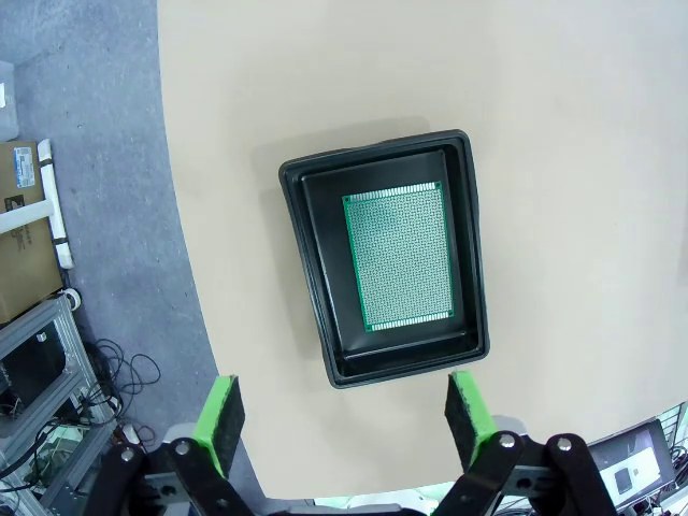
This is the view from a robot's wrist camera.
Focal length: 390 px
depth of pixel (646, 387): 37.4 cm.
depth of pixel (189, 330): 127.4 cm.
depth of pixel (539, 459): 9.1 cm.
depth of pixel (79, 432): 125.4 cm.
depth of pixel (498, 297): 32.8 cm.
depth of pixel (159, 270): 120.5 cm.
